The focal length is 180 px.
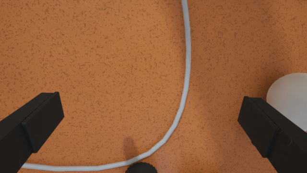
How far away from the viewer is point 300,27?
175 mm

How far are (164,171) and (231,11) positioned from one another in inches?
6.90

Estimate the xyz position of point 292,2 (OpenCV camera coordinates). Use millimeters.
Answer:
(130, -78, 168)

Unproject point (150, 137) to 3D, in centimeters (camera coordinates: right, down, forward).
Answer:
(-0.3, 5.2, 18.6)

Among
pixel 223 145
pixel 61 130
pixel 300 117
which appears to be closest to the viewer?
pixel 300 117

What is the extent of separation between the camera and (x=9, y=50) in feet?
0.501

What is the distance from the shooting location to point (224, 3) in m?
0.162

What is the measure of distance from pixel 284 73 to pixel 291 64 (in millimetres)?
11

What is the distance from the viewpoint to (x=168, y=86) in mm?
175

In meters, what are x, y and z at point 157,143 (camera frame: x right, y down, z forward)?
(0.005, 0.059, 0.185)

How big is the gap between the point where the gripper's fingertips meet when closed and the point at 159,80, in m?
0.079

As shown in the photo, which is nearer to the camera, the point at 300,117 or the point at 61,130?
the point at 300,117

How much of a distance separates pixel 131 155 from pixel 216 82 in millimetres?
115

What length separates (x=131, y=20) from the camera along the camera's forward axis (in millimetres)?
157

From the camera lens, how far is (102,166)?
0.185 metres

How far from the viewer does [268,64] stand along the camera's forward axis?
18.1 cm

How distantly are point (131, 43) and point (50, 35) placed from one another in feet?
0.224

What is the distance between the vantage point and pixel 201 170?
0.667ft

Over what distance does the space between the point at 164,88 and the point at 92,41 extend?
0.078 metres

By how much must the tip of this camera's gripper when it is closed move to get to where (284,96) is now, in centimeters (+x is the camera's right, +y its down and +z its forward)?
(11.2, -0.2, 5.8)

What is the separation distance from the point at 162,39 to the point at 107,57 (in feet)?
0.171

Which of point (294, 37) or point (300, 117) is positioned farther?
point (294, 37)

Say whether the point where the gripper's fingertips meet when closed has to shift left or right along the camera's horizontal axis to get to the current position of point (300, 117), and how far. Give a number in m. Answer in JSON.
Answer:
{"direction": "right", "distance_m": 0.121}

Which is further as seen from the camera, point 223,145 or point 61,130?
point 223,145

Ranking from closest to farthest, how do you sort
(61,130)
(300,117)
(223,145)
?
(300,117) < (61,130) < (223,145)

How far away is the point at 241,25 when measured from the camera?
0.168 m

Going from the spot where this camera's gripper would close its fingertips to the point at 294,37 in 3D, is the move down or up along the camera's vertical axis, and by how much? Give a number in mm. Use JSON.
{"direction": "up", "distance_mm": 59}
